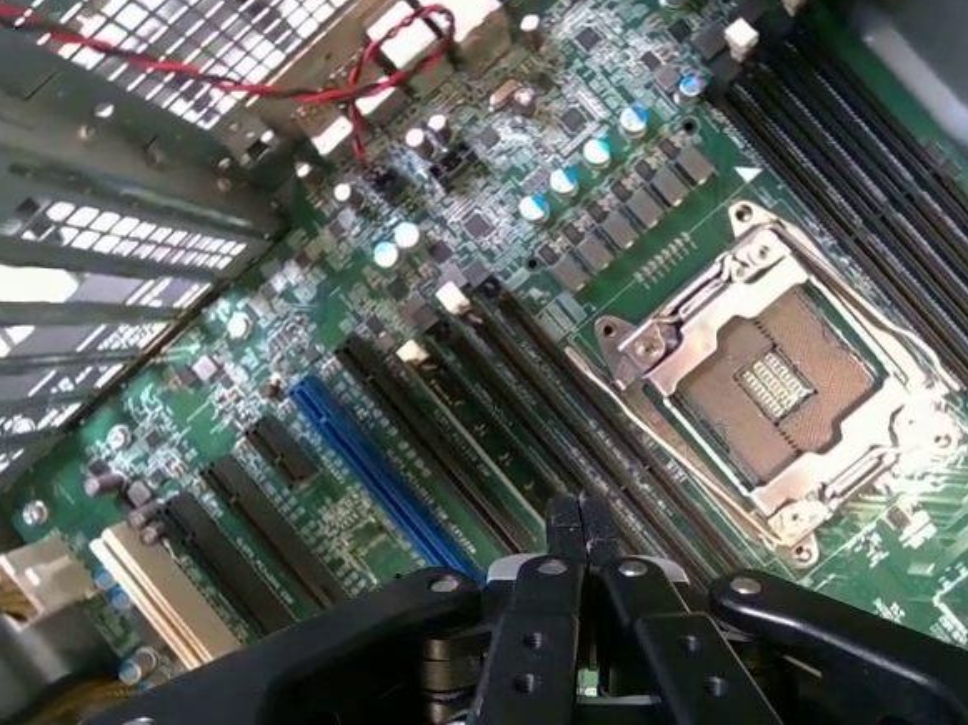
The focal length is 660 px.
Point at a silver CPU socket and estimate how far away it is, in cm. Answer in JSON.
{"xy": [782, 399], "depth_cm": 20.5}
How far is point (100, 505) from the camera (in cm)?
22.6
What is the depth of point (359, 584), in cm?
21.9
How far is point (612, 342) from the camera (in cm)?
20.9
